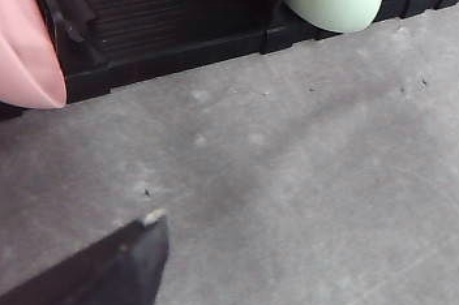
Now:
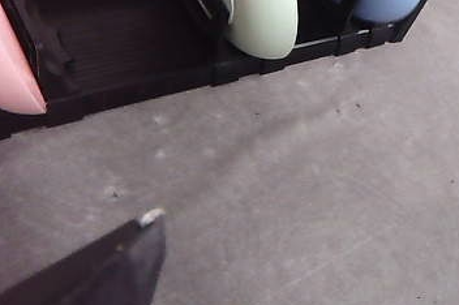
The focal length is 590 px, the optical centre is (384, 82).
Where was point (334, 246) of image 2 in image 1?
[395, 262]
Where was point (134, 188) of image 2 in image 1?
[170, 184]
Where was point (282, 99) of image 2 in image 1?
[340, 72]
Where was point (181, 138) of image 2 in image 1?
[225, 120]
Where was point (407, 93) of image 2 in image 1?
out of view
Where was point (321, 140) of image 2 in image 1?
[383, 126]
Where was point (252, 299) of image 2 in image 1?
out of view
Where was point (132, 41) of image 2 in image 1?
out of view
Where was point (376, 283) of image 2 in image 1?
out of view
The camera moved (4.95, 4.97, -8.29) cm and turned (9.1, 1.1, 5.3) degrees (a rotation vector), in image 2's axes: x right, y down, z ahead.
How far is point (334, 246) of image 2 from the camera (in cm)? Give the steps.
Same point in image 1: (395, 262)
Lens distortion: small
Without the rotation = (395, 262) rotated by (-9.1, -1.1, -5.3) degrees = (406, 369)
Shift in y = 369 − 246 = 123 px
Pixels from centre = 369 − 82 = 287 px
Depth = (focal length × move down − pixels from centre × move ahead) / shift = (590 × 4.97 − 287 × (-8.29)) / 123 = (2932.3 − (-2379.23)) / 123 = 5311.53 / 123 = 43.2 cm
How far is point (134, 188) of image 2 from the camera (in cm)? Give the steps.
Same point in image 1: (170, 184)
Lens distortion: small
Without the rotation = (170, 184) rotated by (-9.1, -1.1, -5.3) degrees = (163, 306)
Shift in y = 306 − 188 = 118 px
Pixels from centre = 306 − 82 = 224 px
Depth = (focal length × move down − pixels from centre × move ahead) / shift = (590 × 4.97 − 224 × (-8.29)) / 118 = (2932.3 − (-1856.96)) / 118 = 4789.26 / 118 = 40.6 cm
